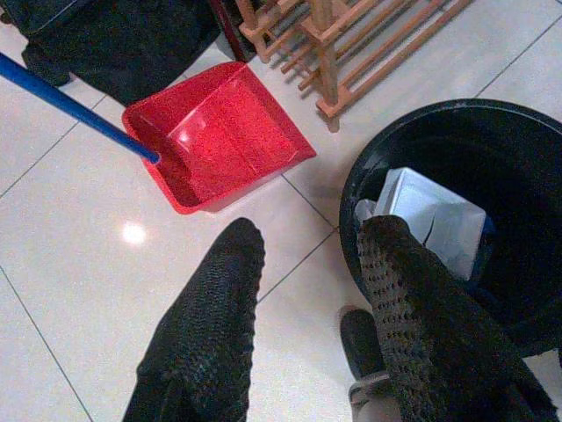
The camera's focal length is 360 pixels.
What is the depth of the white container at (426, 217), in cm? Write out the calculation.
Actual size ≈ 15.3 cm
Edges: (382, 191), (478, 247)
Size in pixels = √((478 − 382)² + (247 − 191)²) = 111 px
Depth = focal length × actual size / size in pixels = 360 × 15.3 / 111 = 49.6 cm
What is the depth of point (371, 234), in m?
0.092
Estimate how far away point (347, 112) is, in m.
0.692
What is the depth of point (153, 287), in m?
0.679
